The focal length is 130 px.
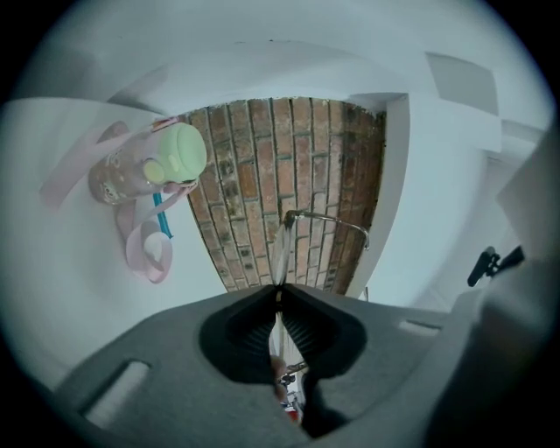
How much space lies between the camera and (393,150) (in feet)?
1.023

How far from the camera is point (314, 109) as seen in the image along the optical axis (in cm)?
31.7

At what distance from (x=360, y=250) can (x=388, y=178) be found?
393mm

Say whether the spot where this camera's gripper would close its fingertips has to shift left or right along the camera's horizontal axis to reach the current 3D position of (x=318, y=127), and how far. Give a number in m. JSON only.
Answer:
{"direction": "right", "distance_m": 0.109}

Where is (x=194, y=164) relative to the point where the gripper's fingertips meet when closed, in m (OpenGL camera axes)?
(-0.100, 0.116, -0.013)

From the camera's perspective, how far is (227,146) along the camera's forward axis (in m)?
0.334

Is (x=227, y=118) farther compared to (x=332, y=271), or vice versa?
(x=332, y=271)

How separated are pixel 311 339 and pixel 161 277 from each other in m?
0.278

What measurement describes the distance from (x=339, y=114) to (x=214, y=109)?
376mm

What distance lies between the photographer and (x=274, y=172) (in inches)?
15.30

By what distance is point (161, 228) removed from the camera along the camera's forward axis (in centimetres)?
24.8

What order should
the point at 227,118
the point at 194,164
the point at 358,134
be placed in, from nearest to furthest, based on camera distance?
the point at 194,164 < the point at 227,118 < the point at 358,134

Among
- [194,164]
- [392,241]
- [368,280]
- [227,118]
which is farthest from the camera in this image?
[368,280]

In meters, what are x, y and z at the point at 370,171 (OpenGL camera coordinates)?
(0.346, 0.192, -0.428)

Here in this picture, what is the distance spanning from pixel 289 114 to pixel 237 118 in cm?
14.7

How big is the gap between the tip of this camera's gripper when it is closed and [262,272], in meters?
0.507

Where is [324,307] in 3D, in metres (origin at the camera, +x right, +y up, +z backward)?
(0.024, -0.046, -0.062)

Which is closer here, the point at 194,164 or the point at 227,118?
the point at 194,164

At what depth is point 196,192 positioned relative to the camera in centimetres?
37.8

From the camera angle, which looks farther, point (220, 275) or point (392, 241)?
point (220, 275)

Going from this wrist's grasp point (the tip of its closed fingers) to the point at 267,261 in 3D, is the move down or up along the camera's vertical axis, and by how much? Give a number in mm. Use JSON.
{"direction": "down", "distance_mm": 113}

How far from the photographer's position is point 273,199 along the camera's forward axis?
16.83 inches

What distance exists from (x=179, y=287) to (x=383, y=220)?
2.299 ft

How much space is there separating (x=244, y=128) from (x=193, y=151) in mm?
278

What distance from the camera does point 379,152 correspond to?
0.394 meters

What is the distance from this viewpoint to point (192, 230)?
0.395 meters

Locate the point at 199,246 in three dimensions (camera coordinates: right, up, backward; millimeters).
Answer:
(-289, -88, -433)
